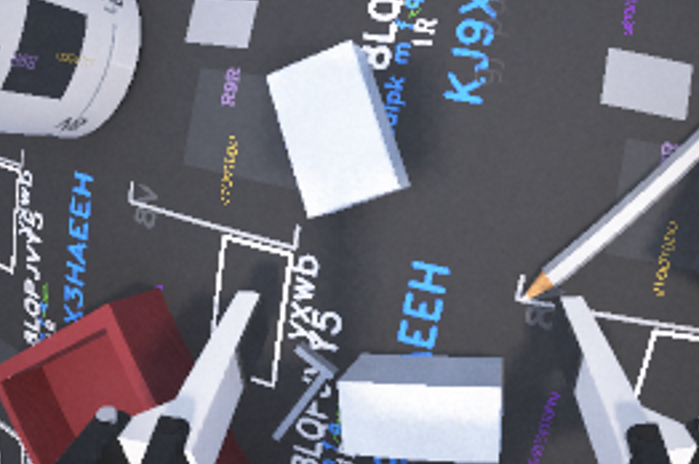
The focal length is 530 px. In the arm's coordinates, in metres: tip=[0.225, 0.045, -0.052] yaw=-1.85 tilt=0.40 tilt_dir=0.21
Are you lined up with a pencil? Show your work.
Pencil: pixel (660, 180)
Where the gripper would land: (425, 298)
Gap right in the picture ~ 0.073 m
Gap up in the picture ~ 0.040 m
Picture right, in the arm's axes = (cos(yaw), sin(yaw)) = (cos(-1.85), sin(-1.85)) = (-0.276, -0.961)
Picture up, in the arm's axes = (-sin(yaw), cos(yaw)) = (0.961, -0.276)
Move = gap right * picture right + gap up * picture up = 0.073 * (-0.276, -0.961) + 0.040 * (0.961, -0.276) = (0.018, -0.081) m
Target = tip + move = (0.225, 0.045) + (0.018, -0.081) = (0.243, -0.036) m
Length of the move = sqrt(0.018**2 + (-0.081)**2) = 0.083 m
Lined up (within 0.02 m)? 0.083 >= 0.02, so no
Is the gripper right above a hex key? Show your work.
Hex key: pixel (308, 390)
Where the gripper would land: (425, 298)
Gap right in the picture ~ -0.040 m
Gap up in the picture ~ -0.036 m
Picture right, in the arm's axes = (cos(yaw), sin(yaw)) = (cos(-1.85), sin(-1.85)) = (-0.276, -0.961)
Picture up, in the arm's axes = (-sin(yaw), cos(yaw)) = (0.961, -0.276)
Move = gap right * picture right + gap up * picture up = -0.040 * (-0.276, -0.961) + (-0.036) * (0.961, -0.276) = (-0.024, 0.048) m
Target = tip + move = (0.225, 0.045) + (-0.024, 0.048) = (0.201, 0.093) m
Length of the move = sqrt((-0.024)**2 + 0.048**2) = 0.054 m
Lined up (within 0.02 m)? 0.054 >= 0.02, so no
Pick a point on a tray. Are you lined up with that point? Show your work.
Tray: pixel (100, 380)
Where the gripper would land: (425, 298)
Gap right in the picture ~ -0.143 m
Gap up in the picture ~ -0.054 m
Picture right, in the arm's axes = (cos(yaw), sin(yaw)) = (cos(-1.85), sin(-1.85)) = (-0.276, -0.961)
Picture up, in the arm's axes = (-sin(yaw), cos(yaw)) = (0.961, -0.276)
Move = gap right * picture right + gap up * picture up = -0.143 * (-0.276, -0.961) + (-0.054) * (0.961, -0.276) = (-0.012, 0.152) m
Target = tip + move = (0.225, 0.045) + (-0.012, 0.152) = (0.213, 0.197) m
Length of the move = sqrt((-0.012)**2 + 0.152**2) = 0.152 m
Lined up (within 0.02 m)? 0.152 >= 0.02, so no
